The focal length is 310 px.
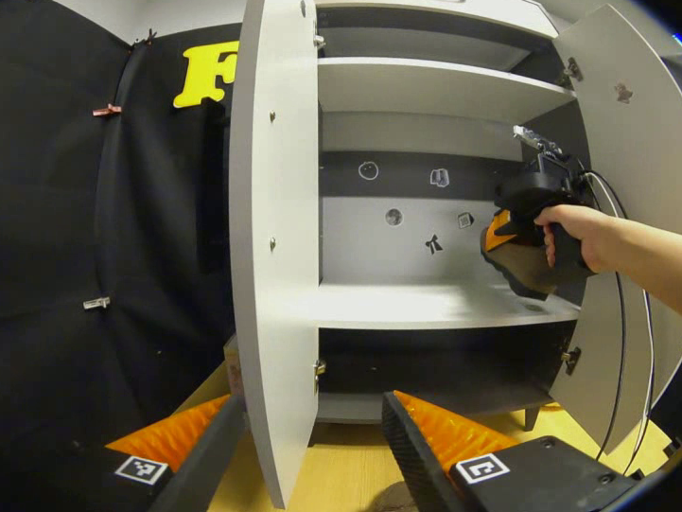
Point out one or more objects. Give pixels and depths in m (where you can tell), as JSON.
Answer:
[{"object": "shoe cabinet", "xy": [436, 305], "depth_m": 0.482}, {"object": "cable", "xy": [621, 357]}, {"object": "floor", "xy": [323, 499]}]

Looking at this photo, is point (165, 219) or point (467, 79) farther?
point (165, 219)

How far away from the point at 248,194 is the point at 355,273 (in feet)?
1.747

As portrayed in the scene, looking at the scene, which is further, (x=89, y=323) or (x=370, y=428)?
(x=89, y=323)

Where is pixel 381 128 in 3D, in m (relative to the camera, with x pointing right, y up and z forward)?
(0.096, 0.323, 0.619)

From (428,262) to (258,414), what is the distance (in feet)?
1.818

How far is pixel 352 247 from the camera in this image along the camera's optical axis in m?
0.667

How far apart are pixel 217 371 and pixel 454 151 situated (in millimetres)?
947

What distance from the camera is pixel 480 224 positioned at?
2.130ft

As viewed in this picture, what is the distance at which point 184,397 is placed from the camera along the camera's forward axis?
87.6 centimetres

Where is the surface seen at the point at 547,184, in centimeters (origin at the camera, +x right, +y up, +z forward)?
(23.6, 9.1, 27.6)

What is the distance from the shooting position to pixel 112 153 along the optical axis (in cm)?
70.6

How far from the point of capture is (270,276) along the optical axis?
0.197m

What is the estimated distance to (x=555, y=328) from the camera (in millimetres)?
454

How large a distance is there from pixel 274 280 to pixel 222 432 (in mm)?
125

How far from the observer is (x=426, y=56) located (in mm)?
560

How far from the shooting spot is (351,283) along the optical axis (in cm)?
64.1
